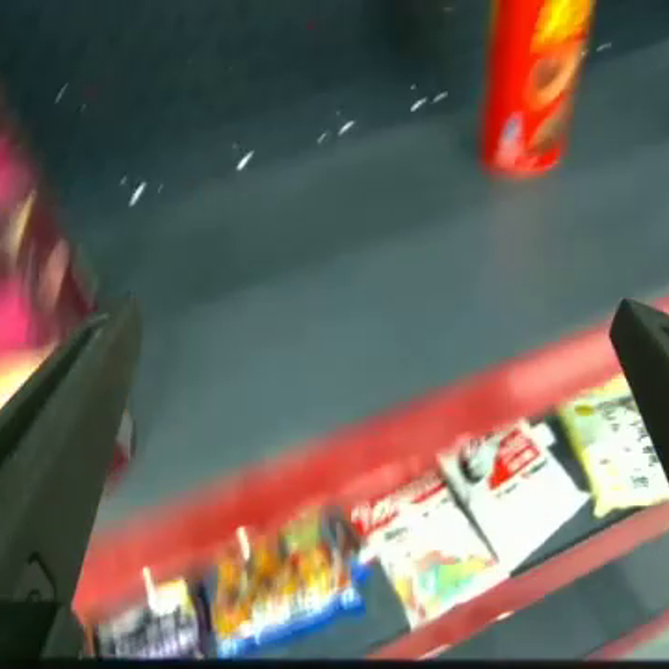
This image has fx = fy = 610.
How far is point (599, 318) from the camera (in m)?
0.37
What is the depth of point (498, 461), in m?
0.72
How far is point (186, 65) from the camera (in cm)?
45.6
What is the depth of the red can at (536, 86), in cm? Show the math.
Physical size ≈ 6.0 cm
Edges: (489, 82), (572, 90)
Size in pixels = √((572 - 489)² + (90 - 82)²) = 83 px
Distance = focal length × physical size / size in pixels = 610 × 6.0 / 83 = 44.1 cm
